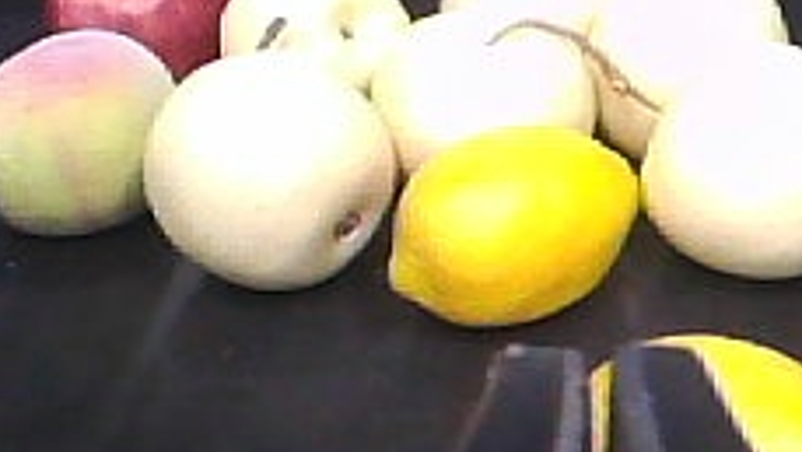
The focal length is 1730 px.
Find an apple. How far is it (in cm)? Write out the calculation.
Location: (267, 166)
Edges: (182, 83), (353, 254)
Size in the image = √((353 - 182)² + (254 - 83)²) = 242 px
True size ≈ 8.4 cm
Distance from the camera = focal length × true size / size in the image = 1730 × 8.4 / 242 = 60.0 cm
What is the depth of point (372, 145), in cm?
61.2
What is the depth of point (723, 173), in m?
0.58
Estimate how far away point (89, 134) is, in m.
0.64
